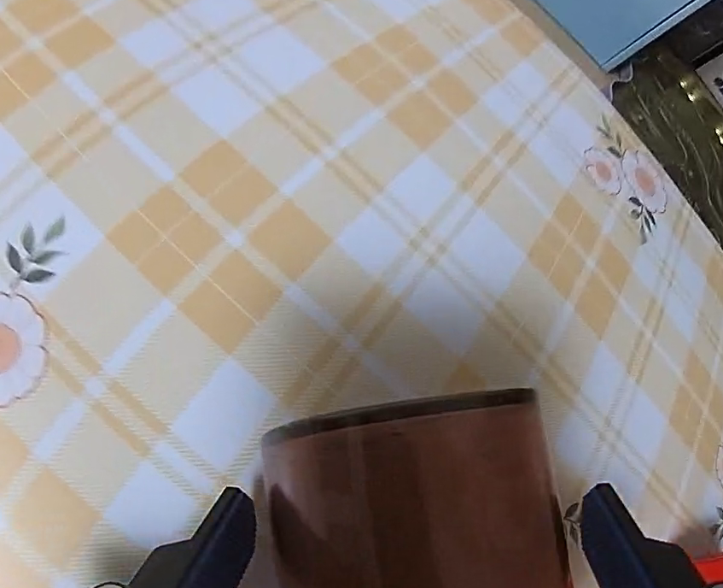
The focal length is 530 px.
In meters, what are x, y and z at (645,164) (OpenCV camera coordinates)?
(0.158, -0.078, 0.261)

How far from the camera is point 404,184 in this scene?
0.597ft

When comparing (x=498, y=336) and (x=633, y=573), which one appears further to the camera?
(x=498, y=336)

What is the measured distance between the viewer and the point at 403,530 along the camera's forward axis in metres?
0.083

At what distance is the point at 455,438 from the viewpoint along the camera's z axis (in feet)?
0.293

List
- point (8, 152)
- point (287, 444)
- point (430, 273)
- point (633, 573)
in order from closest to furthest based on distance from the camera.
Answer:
point (633, 573)
point (287, 444)
point (8, 152)
point (430, 273)

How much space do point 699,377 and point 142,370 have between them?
252mm

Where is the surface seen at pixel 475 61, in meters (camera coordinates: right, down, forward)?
(0.050, -0.109, 0.223)

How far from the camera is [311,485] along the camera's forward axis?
9.2 centimetres

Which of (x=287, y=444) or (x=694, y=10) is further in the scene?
(x=694, y=10)

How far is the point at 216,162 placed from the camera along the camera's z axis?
6.11 inches

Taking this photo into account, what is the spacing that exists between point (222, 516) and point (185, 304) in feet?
0.203

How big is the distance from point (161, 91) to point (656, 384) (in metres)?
0.233

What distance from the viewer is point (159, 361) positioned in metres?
0.131

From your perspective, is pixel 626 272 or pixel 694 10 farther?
pixel 694 10

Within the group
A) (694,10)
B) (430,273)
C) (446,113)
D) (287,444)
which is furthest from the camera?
(694,10)

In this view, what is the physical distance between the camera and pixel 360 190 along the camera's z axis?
174mm

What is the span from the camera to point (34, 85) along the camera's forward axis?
0.137 meters

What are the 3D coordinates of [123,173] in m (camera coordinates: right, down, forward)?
(-0.071, -0.037, 0.142)

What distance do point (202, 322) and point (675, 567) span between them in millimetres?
126

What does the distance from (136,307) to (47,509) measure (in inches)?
2.30

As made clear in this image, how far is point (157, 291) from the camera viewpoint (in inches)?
5.38

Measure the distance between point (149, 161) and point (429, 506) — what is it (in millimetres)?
124
